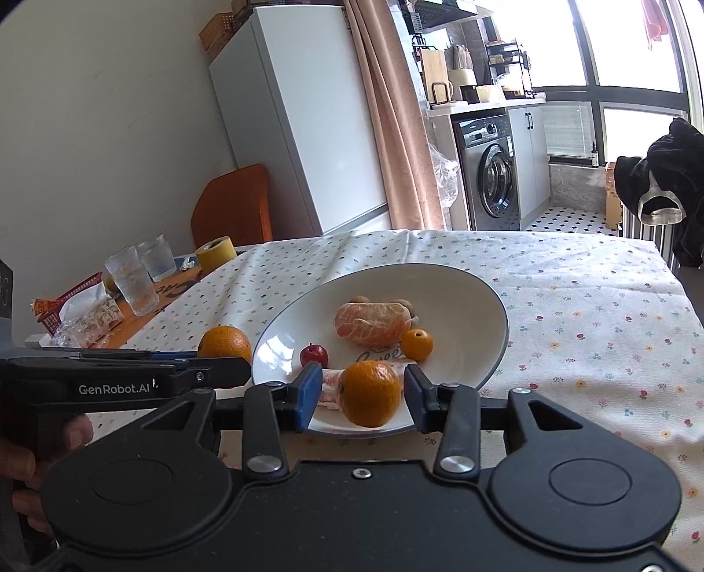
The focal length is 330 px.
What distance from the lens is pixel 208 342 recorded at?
18.6cm

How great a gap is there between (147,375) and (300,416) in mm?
75

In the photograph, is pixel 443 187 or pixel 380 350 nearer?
pixel 380 350

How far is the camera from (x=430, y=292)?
1.009ft

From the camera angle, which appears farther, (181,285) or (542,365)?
(181,285)

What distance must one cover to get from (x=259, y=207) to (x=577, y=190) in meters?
2.416

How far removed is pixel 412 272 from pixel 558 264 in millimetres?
177

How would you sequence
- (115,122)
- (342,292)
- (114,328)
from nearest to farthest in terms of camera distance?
1. (342,292)
2. (114,328)
3. (115,122)

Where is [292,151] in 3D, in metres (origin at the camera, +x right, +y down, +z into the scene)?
(-0.224, -0.456, 0.994)

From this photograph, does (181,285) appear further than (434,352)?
Yes

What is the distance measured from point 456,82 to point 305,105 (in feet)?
4.277

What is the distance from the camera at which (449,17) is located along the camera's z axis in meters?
1.571

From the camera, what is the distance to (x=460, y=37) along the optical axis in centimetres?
206.9

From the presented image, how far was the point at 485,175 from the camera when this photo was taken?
1626 millimetres

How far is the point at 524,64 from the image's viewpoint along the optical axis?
6.131 ft

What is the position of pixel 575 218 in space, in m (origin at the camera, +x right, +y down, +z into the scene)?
(1.624, -0.544, 2.060)

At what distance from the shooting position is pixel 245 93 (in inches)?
39.95

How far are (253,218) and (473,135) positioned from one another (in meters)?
1.184

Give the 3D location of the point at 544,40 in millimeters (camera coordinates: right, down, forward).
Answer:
(1442, -1975, 1707)

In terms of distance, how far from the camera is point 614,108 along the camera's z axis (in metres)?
1.598

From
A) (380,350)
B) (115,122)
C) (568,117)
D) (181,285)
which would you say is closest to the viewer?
(380,350)

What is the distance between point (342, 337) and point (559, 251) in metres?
0.286

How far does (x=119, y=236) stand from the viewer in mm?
1080
